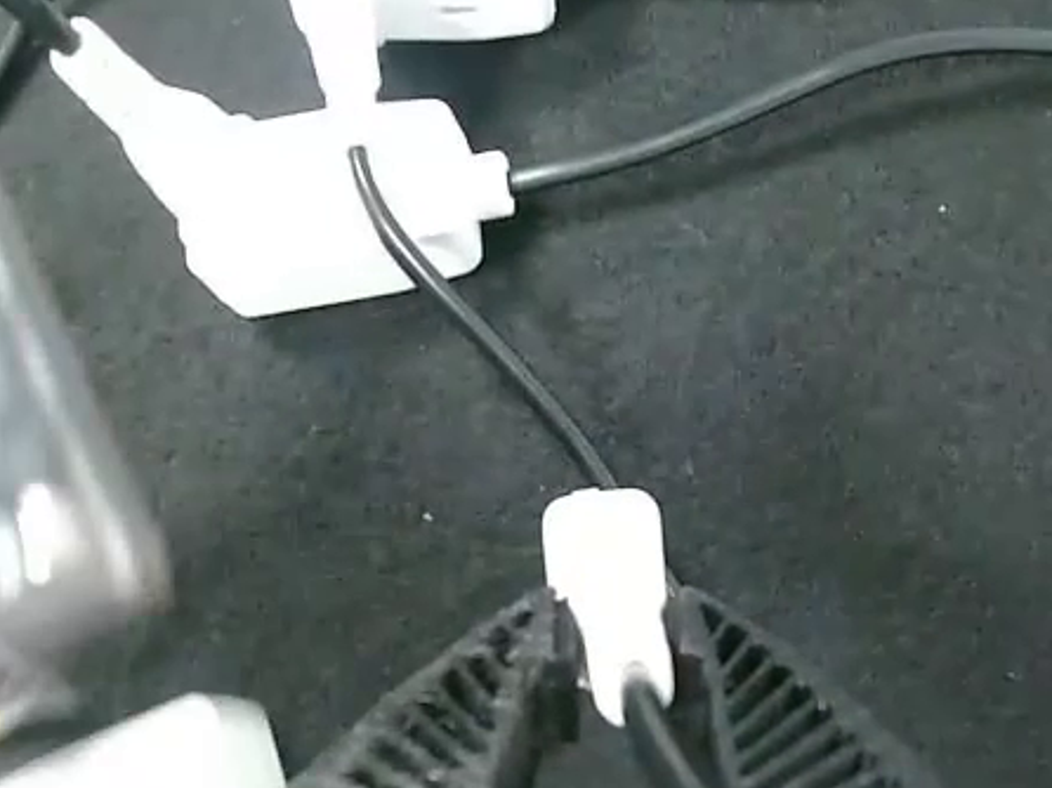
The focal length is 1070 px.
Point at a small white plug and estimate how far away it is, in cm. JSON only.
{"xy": [614, 555], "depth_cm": 13.3}
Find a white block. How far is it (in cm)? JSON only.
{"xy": [314, 199], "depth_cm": 18.2}
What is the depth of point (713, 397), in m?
0.188
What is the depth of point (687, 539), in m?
0.182
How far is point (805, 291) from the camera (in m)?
0.190
